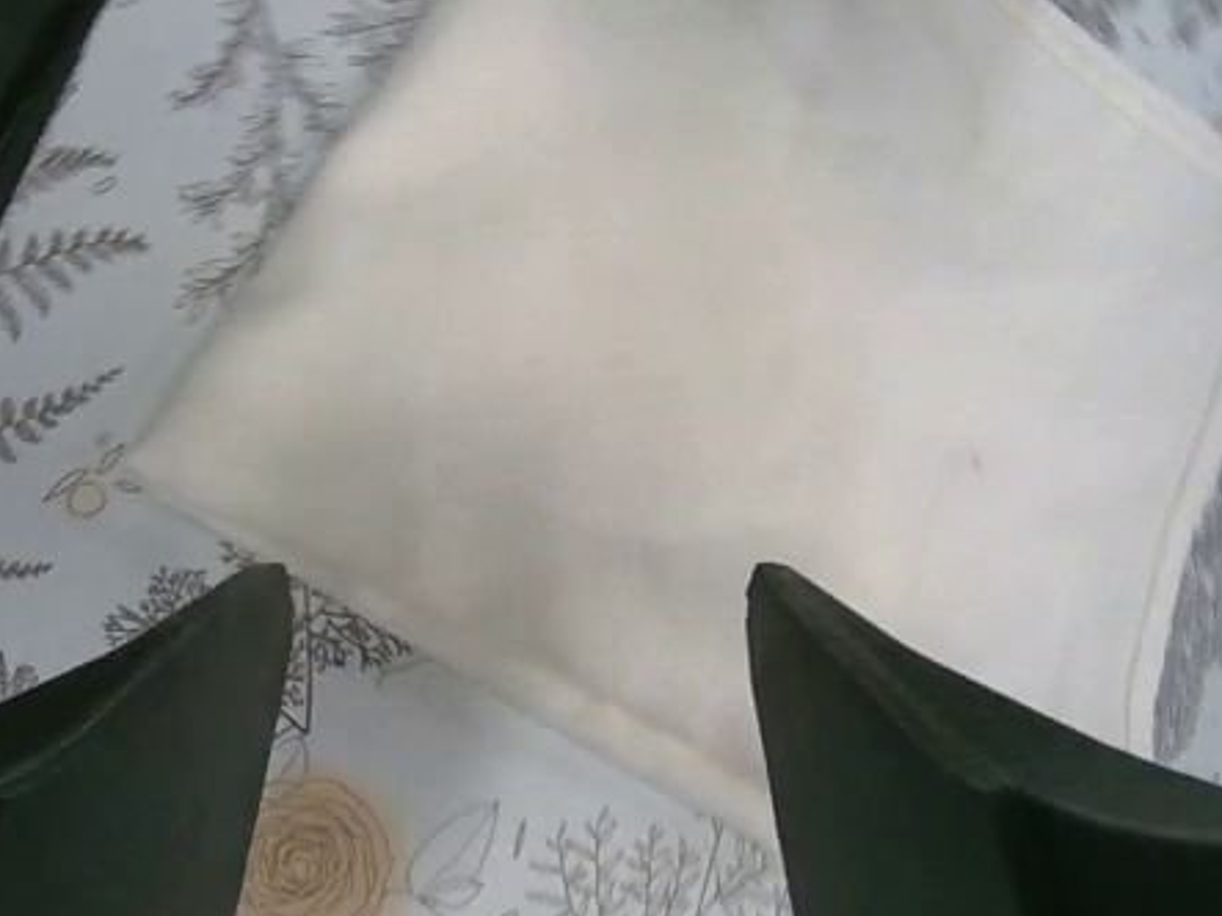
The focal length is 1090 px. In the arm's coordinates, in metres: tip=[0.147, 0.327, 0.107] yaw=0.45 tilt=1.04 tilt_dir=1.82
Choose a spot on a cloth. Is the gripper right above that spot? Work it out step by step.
Cloth: pixel (740, 235)
Going straight down, the gripper lands at: (380, 593)
Error right in the picture ~ 0.089 m
Error up in the picture ~ 0.089 m
Picture right, in the arm's axes = (cos(yaw), sin(yaw)) = (cos(0.45), sin(0.45)) = (0.900, 0.435)
Picture up, in the arm's axes = (-sin(yaw), cos(yaw)) = (-0.435, 0.900)
Move = error right * picture right + error up * picture up = 0.089 * (0.900, 0.435) + 0.089 * (-0.435, 0.900) = (0.041, 0.119) m
New position = tip + move = (0.147, 0.327) + (0.041, 0.119) = (0.188, 0.446) m
Distance to move = sqrt(0.041**2 + 0.119**2) = 0.126 m
Lined up (within 0.02 m)? 0.126 >= 0.02, so no
